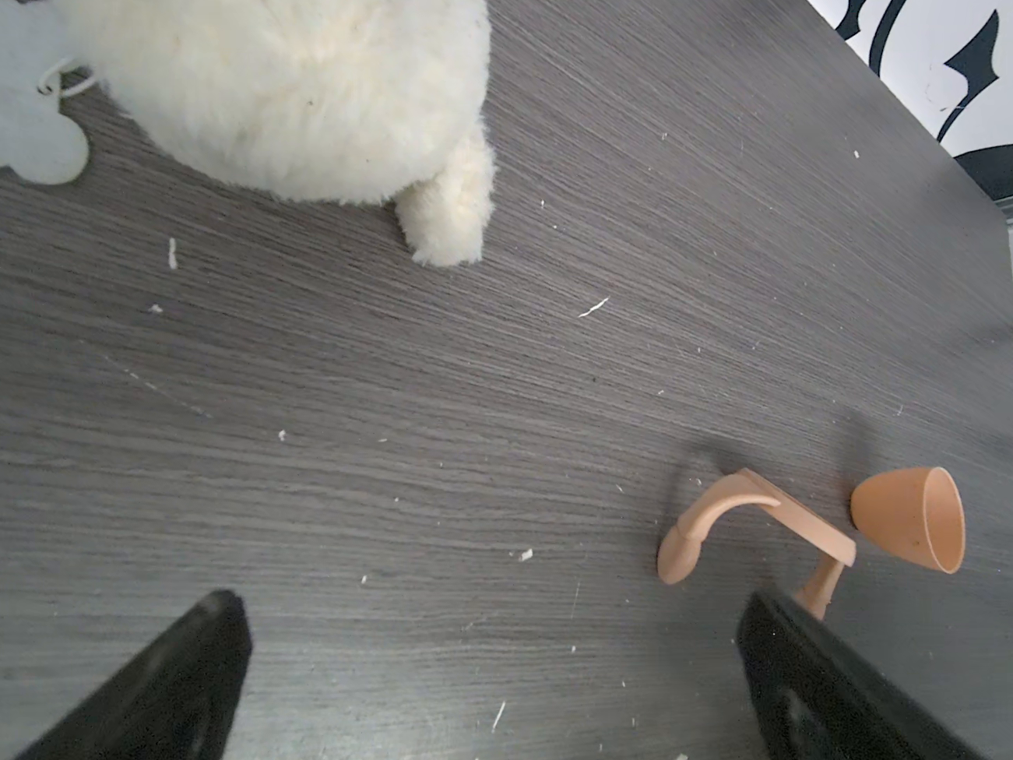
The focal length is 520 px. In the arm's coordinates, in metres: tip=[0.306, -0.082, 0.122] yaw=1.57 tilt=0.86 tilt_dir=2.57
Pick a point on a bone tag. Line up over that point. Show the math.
Bone tag: at (2, 86)
Going straight down, the gripper lands at: (324, 538)
Gap right in the picture ≈ -0.104 m
Gap up in the picture ≈ 0.127 m
Picture right, in the arm's axes = (cos(yaw), sin(yaw)) = (cos(1.57), sin(1.57)) = (0.001, 1.000)
Picture up, in the arm's axes = (-sin(yaw), cos(yaw)) = (-1.000, 0.001)
Move = gap right * picture right + gap up * picture up = -0.104 * (0.001, 1.000) + 0.127 * (-1.000, 0.001) = (-0.127, -0.104) m
Goal = tip + move = (0.306, -0.082) + (-0.127, -0.104) = (0.179, -0.186) m
Length of the move = sqrt((-0.127)^2 + (-0.104)^2) = 0.164 m
Lined up already (within 0.02 m)? 0.164 >= 0.02, so no
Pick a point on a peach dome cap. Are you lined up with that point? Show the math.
Peach dome cap: at (909, 518)
Going straight down, the gripper lands at: (324, 538)
Gap right in the picture ≈ 0.361 m
Gap up in the picture ≈ -0.012 m, after correcting for the viewing angle (in raw pixels, the point is above the landing spot)
Picture right, in the arm's axes = (cos(yaw), sin(yaw)) = (cos(1.57), sin(1.57)) = (0.001, 1.000)
Picture up, in the arm's axes = (-sin(yaw), cos(yaw)) = (-1.000, 0.001)
Move = gap right * picture right + gap up * picture up = 0.361 * (0.001, 1.000) + (-0.012) * (-1.000, 0.001) = (0.012, 0.361) m
Goal = tip + move = (0.306, -0.082) + (0.012, 0.361) = (0.318, 0.279) m
Length of the move = sqrt(0.012^2 + 0.361^2) = 0.361 m
Lined up (within 0.02 m)? 0.361 >= 0.02, so no
